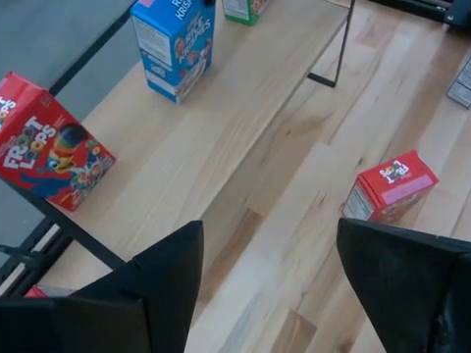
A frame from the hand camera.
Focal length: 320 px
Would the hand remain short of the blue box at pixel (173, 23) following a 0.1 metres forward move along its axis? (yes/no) Yes
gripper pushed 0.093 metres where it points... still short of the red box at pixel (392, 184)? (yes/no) Yes
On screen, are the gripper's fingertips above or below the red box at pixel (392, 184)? The gripper's fingertips appear below the red box at pixel (392, 184) in the image.
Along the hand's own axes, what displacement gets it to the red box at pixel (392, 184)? It's 0.149 metres right, 0.063 metres down and 0.214 metres forward.
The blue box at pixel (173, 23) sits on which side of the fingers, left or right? Hmm, left.
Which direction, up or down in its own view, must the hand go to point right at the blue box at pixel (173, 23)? Should be up.
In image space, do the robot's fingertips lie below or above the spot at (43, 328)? The robot's fingertips appear above the spot at (43, 328) in the image.
